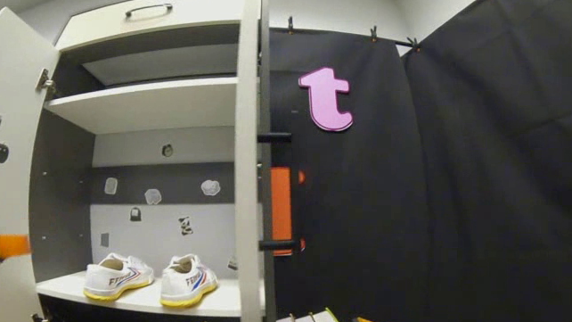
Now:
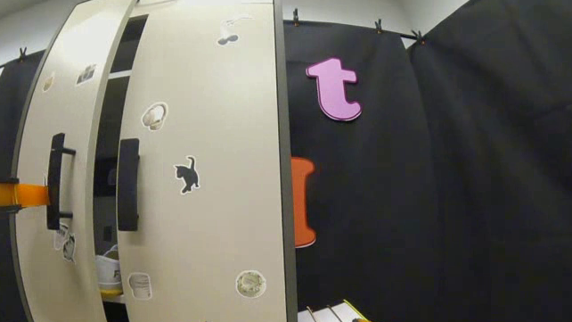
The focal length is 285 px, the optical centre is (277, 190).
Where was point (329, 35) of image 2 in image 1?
[323, 43]
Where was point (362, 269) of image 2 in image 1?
[347, 281]
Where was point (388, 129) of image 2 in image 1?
[380, 140]
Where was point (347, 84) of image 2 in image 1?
[339, 94]
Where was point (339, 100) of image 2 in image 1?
[331, 110]
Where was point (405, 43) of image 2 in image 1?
[400, 50]
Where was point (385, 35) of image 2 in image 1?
[380, 42]
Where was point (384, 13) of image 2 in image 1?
[381, 19]
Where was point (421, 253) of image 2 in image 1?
[409, 262]
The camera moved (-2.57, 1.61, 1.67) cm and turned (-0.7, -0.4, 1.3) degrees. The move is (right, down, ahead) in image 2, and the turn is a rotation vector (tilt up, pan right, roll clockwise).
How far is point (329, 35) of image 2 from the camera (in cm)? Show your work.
Same point in image 1: (323, 43)
Lens distortion: too large to triangulate
Estimated depth ~ 93.9 cm
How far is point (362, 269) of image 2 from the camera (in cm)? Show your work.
Same point in image 1: (347, 281)
Lens distortion: too large to triangulate
Estimated depth ~ 83.8 cm
